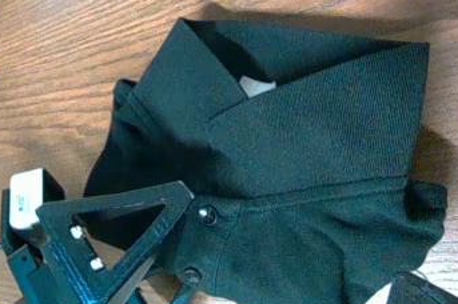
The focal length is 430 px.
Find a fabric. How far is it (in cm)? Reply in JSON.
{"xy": [311, 220], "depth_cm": 23.8}
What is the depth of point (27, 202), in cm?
27.8
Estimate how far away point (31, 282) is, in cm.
22.0
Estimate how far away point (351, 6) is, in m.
0.262
